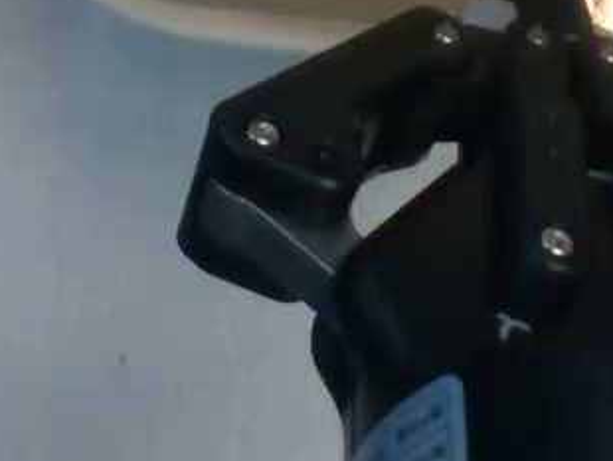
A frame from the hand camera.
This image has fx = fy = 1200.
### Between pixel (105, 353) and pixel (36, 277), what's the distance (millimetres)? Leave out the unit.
42

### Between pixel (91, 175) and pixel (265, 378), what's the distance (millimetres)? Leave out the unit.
110

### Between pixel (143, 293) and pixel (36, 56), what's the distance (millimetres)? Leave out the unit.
104

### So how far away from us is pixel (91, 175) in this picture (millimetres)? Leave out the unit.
489

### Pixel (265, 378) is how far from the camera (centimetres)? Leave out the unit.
50.3

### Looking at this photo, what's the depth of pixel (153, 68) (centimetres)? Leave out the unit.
47.6

